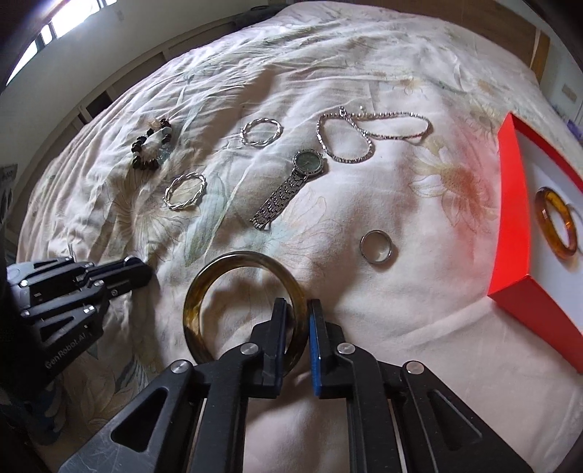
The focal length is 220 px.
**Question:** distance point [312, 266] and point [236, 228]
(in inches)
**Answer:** 2.4

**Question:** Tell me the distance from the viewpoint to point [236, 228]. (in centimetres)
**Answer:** 14.9

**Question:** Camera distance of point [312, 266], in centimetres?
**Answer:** 12.3

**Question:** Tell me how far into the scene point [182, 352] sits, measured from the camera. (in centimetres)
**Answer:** 11.5

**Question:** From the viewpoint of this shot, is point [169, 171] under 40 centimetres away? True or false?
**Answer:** True

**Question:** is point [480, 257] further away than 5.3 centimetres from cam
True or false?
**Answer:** True

